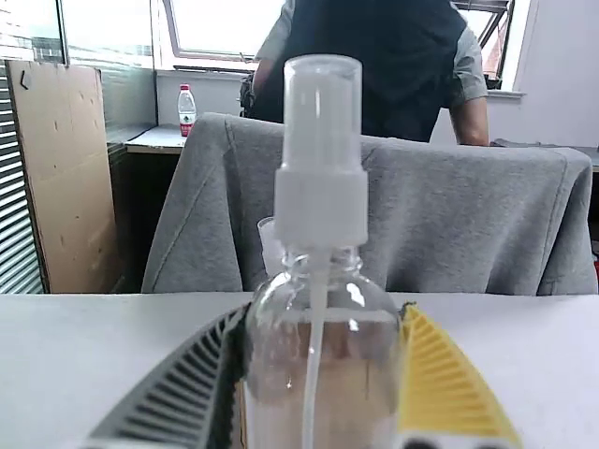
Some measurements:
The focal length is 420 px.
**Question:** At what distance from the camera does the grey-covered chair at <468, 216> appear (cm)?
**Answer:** 49.6 cm

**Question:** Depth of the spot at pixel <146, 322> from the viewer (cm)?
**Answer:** 44.3 cm

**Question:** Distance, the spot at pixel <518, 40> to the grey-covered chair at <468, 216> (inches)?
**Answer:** 78.0 in

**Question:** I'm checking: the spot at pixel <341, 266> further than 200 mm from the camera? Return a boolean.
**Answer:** false

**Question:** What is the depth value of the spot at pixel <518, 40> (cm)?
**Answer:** 204.9 cm

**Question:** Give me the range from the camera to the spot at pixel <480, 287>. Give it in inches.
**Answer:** 21.0 in

